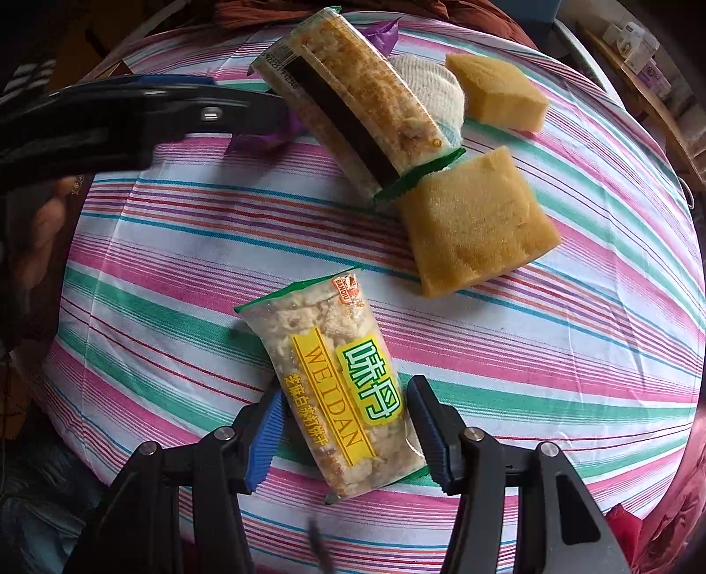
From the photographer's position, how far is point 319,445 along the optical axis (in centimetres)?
10.4

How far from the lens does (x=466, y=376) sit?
5.49 inches

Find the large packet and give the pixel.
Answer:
(353, 97)

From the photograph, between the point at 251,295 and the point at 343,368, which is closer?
the point at 343,368

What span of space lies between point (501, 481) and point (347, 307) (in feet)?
0.276

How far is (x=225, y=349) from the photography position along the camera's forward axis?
14.4cm

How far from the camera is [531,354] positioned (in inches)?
5.53

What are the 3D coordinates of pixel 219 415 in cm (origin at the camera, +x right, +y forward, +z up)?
(-7.6, 13.8, -6.3)

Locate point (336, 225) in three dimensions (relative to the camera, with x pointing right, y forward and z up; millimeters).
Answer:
(-7, 153, 48)

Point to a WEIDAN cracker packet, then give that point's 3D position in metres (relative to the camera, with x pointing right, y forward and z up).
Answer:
(336,380), at (-0.005, 0.106, -0.029)

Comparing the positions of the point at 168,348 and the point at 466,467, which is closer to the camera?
the point at 466,467

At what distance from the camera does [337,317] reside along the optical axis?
110 millimetres

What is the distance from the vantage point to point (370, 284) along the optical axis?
0.146 m

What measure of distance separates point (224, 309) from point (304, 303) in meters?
0.065

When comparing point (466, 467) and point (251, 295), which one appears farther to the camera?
point (251, 295)

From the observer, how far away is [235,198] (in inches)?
6.14

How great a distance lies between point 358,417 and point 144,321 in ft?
0.497

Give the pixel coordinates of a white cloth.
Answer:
(428,84)

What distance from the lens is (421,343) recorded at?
142 millimetres
